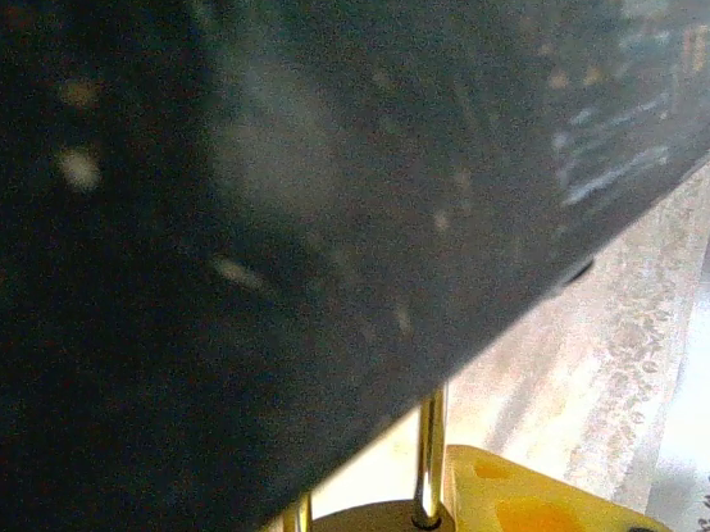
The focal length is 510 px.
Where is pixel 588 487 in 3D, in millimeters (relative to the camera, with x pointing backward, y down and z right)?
(-337, 152, 161)

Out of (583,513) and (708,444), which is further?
(708,444)

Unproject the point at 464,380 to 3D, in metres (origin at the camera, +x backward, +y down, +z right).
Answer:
(-0.196, 0.045, 0.043)

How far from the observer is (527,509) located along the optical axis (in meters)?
0.07

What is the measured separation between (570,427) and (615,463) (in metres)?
0.13

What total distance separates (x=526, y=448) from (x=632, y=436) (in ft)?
0.69

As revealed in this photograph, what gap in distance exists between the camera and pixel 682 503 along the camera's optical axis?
51.8 cm

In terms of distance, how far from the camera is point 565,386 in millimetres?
275

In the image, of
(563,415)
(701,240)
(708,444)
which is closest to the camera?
(563,415)

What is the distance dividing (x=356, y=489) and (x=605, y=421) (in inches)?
9.79

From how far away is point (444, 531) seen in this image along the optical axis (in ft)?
0.25

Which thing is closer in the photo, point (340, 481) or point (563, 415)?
point (340, 481)

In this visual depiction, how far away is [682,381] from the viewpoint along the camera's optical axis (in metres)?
0.54

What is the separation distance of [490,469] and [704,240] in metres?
0.50

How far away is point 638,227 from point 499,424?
0.597ft

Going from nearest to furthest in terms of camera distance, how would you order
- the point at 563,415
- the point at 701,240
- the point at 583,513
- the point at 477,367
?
the point at 583,513, the point at 477,367, the point at 563,415, the point at 701,240

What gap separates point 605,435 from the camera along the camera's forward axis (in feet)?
1.13

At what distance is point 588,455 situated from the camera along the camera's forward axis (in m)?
0.32

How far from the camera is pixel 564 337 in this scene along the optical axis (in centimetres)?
26.3

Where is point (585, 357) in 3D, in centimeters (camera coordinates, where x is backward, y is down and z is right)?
(-28.8, 5.3, 13.3)

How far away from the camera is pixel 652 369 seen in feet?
1.34

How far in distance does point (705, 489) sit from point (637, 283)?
326 mm

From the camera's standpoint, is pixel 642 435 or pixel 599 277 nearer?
pixel 599 277
